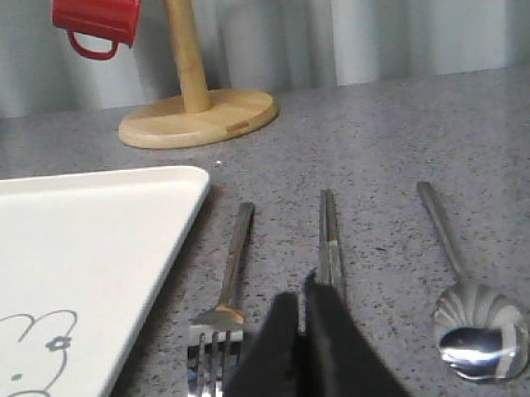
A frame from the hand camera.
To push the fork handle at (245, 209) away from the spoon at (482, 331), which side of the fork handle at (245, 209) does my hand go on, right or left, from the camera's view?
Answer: right
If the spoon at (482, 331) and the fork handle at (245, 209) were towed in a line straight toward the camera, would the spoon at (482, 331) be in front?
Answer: yes
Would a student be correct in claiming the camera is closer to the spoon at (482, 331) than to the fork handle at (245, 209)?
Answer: yes
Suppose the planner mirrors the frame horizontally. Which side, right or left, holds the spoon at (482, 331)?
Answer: left
